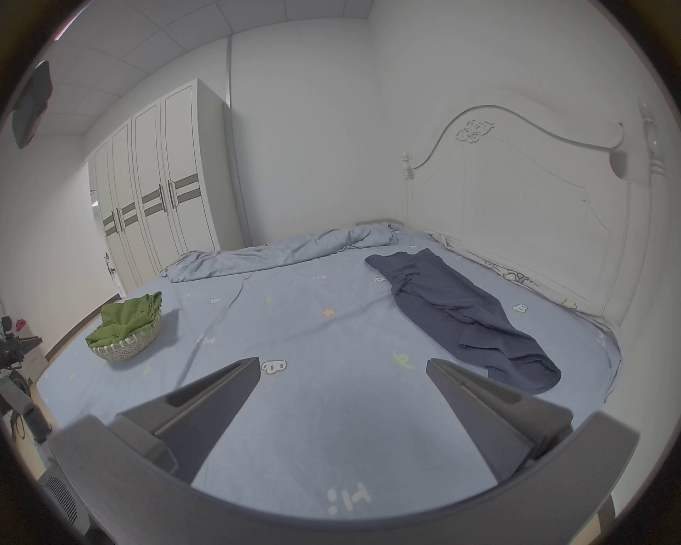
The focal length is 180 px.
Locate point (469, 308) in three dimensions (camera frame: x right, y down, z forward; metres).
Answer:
(0.281, 0.077, 0.341)

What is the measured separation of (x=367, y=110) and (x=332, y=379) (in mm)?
2164

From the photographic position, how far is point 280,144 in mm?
1511

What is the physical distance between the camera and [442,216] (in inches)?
36.11

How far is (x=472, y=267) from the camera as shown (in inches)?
24.55

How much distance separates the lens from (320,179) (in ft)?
5.535

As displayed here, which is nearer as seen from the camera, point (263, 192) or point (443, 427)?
point (443, 427)

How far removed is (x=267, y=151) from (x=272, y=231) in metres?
0.808

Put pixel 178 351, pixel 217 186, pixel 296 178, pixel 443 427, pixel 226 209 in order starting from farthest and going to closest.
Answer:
pixel 296 178 → pixel 226 209 → pixel 217 186 → pixel 178 351 → pixel 443 427

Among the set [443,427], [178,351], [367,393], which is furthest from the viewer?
[178,351]

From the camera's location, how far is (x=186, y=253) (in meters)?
1.072

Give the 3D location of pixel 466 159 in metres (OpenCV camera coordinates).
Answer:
(0.564, -0.500, 0.630)

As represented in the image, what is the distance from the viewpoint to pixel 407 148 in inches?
45.35

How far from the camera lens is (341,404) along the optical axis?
0.785 feet

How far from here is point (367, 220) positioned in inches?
74.34

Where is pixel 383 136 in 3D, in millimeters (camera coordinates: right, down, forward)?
(443, -1378, 1564)

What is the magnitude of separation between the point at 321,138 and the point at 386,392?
6.498 ft

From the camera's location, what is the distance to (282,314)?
0.481 meters

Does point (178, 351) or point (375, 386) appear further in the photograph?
point (178, 351)

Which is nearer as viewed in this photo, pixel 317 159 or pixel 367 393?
pixel 367 393

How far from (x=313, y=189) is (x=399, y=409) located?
1.850 m

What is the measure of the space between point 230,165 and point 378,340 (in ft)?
6.725

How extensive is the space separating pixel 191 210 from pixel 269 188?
765mm
